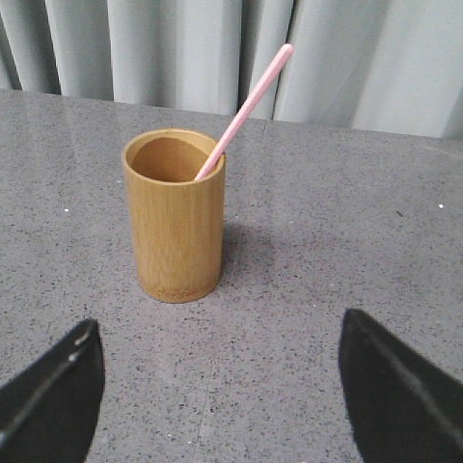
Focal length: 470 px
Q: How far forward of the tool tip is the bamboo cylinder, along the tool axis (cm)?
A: 22.7 cm
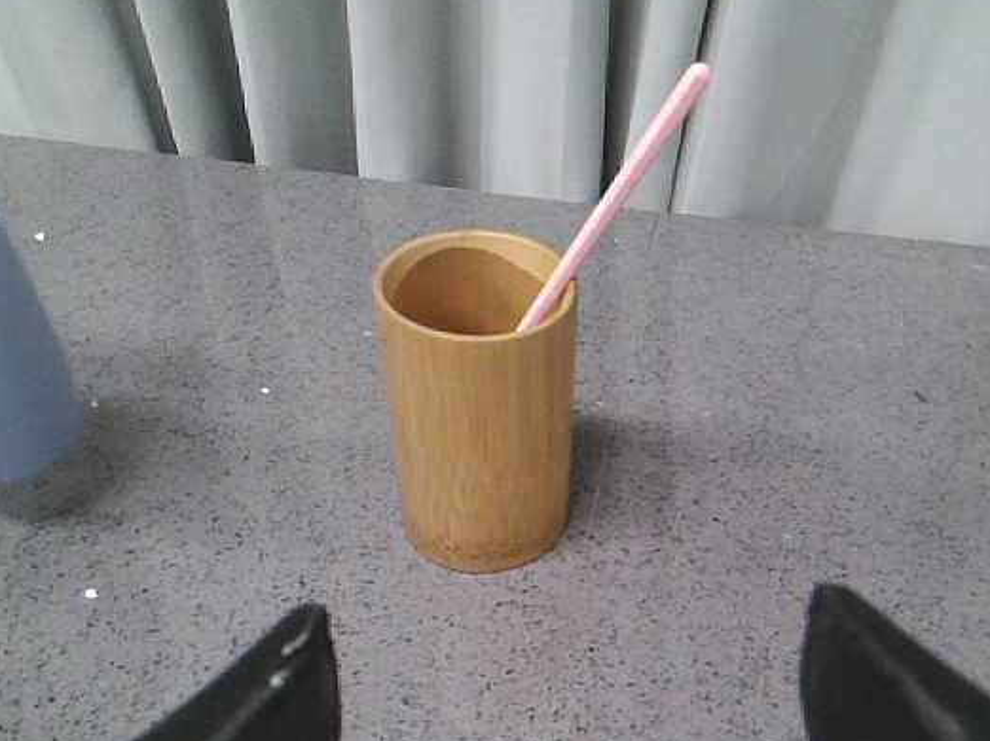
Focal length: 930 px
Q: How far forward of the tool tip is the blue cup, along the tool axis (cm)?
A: 29.2 cm
